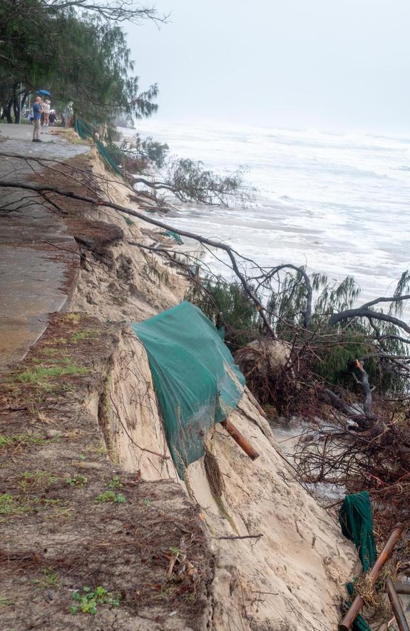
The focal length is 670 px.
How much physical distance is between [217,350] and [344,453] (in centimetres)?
252

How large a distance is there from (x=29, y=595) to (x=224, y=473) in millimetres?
4369

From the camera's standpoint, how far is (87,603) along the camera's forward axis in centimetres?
251

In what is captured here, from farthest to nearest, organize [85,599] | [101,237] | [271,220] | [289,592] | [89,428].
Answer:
[271,220] → [101,237] → [289,592] → [89,428] → [85,599]

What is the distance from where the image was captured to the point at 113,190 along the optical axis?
18.9m

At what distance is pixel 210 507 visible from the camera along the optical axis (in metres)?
5.91

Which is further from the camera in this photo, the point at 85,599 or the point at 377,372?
the point at 377,372

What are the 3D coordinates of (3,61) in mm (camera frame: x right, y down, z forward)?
(-2859, -3591, 9449)

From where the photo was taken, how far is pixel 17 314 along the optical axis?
578cm

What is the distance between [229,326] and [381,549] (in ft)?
19.7

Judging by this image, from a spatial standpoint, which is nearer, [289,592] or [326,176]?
[289,592]

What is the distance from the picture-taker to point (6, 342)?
5.10 meters

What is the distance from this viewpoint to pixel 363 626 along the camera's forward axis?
595 cm

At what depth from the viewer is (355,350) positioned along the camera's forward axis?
40.5 ft

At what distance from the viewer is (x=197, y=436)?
610 cm

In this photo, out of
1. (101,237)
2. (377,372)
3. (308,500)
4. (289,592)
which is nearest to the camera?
(289,592)

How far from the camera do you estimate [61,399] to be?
4252 millimetres

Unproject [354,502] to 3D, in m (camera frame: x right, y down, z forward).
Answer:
(1.62, 2.02, 7.32)

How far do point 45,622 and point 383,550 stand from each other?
17.3 ft

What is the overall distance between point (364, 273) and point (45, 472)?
22134 millimetres

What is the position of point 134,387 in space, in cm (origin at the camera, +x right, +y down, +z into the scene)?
(-57, 58, 540)

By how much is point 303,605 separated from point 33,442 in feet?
10.4

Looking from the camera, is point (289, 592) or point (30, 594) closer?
point (30, 594)
